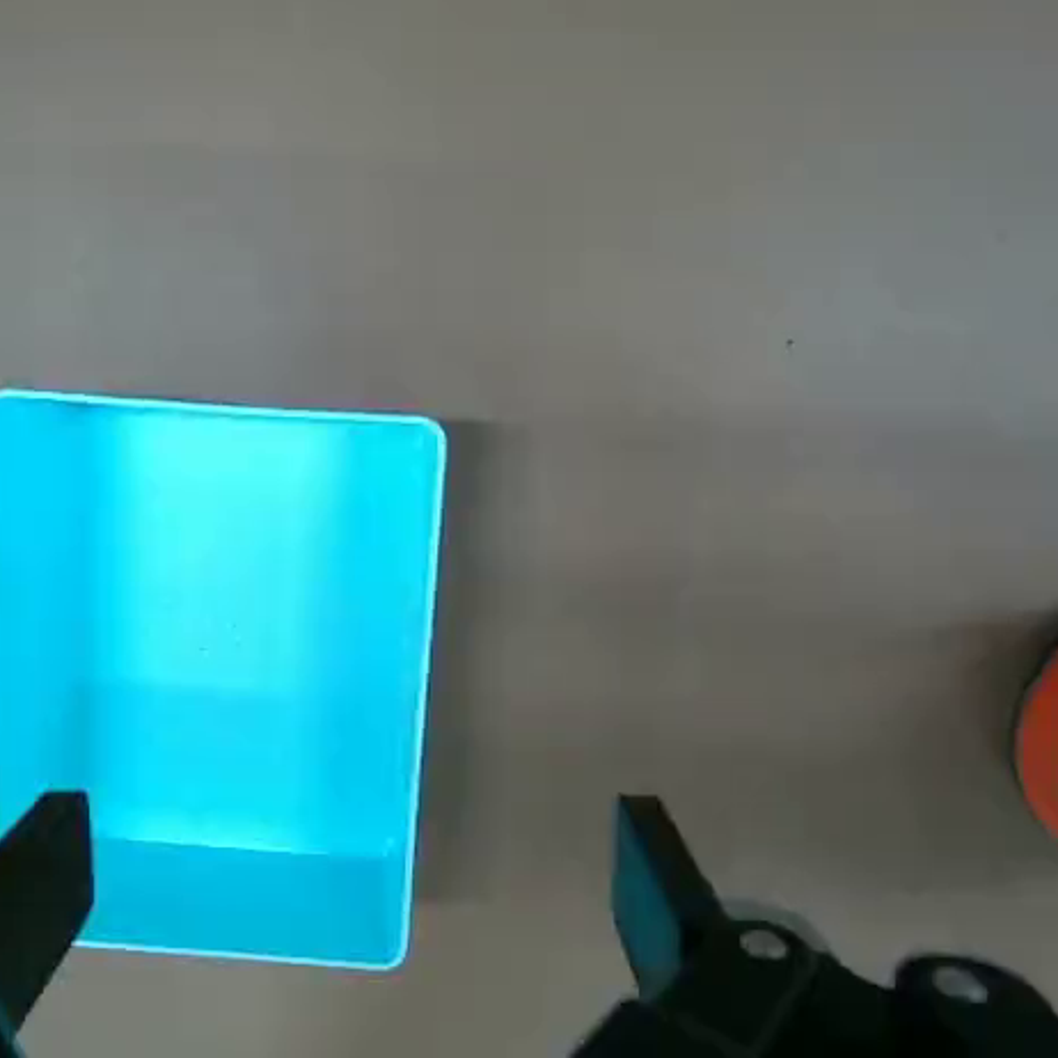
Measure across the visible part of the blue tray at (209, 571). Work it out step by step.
Physical size ≈ 33.4 cm
Edges: (180, 950), (216, 407)
Size in pixels = sqrt((216 - 180)^2 + (950 - 407)^2) = 544 px
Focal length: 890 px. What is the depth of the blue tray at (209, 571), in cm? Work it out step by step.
Depth = focal length * physical size / size in pixels = 890 * 33.4 / 544 = 54.6 cm
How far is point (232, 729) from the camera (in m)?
0.595
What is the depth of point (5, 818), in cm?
50.6
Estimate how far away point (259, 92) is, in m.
0.522
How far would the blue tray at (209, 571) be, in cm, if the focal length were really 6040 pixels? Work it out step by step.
Depth = focal length * physical size / size in pixels = 6040 * 33.4 / 544 = 370.8 cm
